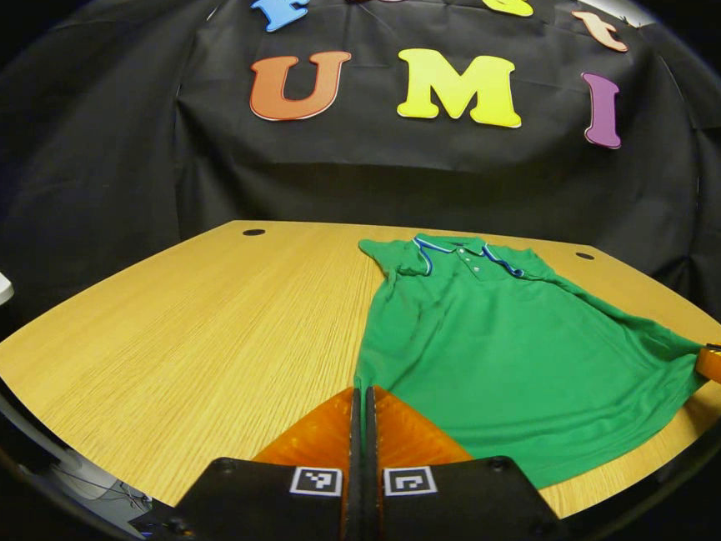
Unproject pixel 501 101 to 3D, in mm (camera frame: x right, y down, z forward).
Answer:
(368, -518, 500)

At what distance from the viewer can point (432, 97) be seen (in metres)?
0.541

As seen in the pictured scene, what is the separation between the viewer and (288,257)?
447mm

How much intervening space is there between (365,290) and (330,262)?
0.113 metres

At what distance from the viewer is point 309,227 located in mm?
629

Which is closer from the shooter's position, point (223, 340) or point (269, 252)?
point (223, 340)

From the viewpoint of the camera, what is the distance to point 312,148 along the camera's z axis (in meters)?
0.613

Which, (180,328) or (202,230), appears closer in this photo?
(180,328)

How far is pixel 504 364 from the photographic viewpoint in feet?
0.675

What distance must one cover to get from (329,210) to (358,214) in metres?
0.077

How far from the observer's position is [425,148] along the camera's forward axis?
59.3cm

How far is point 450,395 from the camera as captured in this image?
7.06 inches

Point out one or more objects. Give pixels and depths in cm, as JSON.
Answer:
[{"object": "green polo shirt", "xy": [502, 351], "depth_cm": 22.4}, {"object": "wooden desk", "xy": [186, 333], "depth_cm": 23.7}]

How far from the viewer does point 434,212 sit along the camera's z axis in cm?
65.1

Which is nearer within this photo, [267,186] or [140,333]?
[140,333]

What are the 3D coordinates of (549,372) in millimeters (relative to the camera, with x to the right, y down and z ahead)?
(176, 106, 186)

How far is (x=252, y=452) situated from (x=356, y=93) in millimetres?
792

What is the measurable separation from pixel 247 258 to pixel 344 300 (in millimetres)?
220
